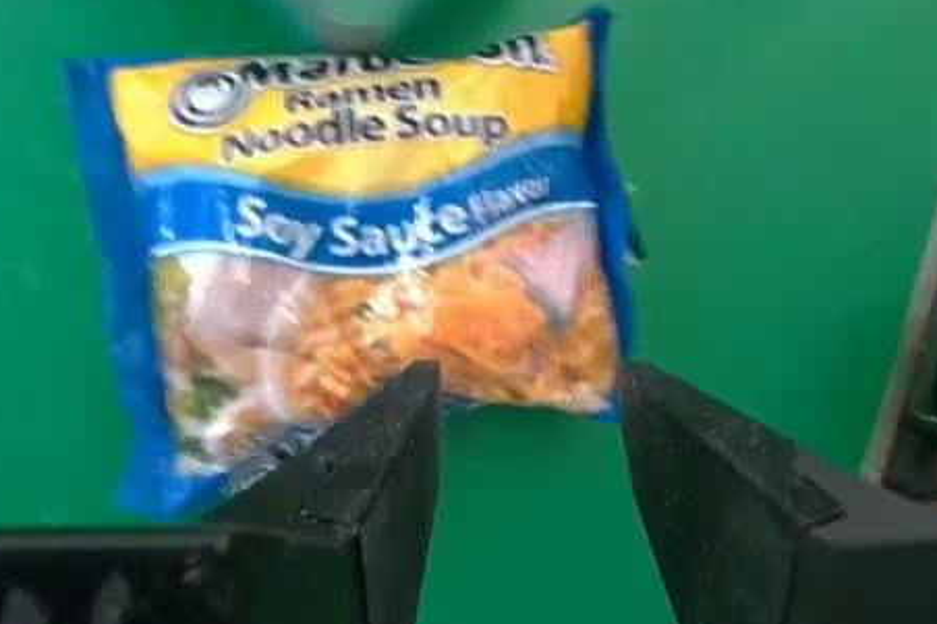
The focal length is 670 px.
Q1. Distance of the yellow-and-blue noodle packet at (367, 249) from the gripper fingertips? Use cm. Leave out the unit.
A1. 6.4

